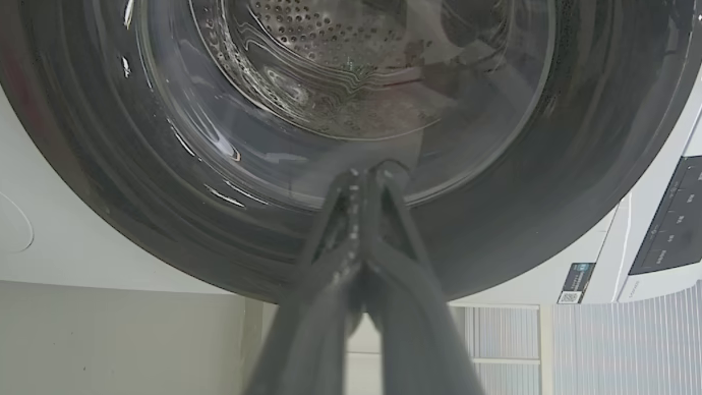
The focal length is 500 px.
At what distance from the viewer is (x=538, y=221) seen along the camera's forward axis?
0.41m

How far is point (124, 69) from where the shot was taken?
0.38 metres

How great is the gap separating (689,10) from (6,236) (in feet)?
2.18

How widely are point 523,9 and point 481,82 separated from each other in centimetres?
7.5

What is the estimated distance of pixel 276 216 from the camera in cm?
46.4

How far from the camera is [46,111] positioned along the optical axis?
388 mm

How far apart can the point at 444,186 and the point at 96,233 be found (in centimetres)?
36.1

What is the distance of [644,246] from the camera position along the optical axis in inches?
18.85

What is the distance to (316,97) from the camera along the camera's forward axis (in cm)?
45.4

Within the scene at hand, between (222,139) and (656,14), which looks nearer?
(656,14)

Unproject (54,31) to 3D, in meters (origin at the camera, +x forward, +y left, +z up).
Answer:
(0.354, 0.214, 0.120)

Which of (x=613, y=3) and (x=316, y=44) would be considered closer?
(x=613, y=3)

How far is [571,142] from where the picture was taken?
0.37m

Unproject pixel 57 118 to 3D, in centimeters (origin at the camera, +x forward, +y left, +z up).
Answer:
(39.2, 23.0, 6.2)

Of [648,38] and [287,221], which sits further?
[287,221]

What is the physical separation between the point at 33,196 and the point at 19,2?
23.3 centimetres

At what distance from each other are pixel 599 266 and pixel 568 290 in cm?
4.4

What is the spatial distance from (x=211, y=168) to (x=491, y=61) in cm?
25.8

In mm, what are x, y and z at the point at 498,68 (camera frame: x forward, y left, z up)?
(387, -119, 104)

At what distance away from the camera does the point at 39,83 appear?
0.38 metres

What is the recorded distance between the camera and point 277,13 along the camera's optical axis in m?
0.41
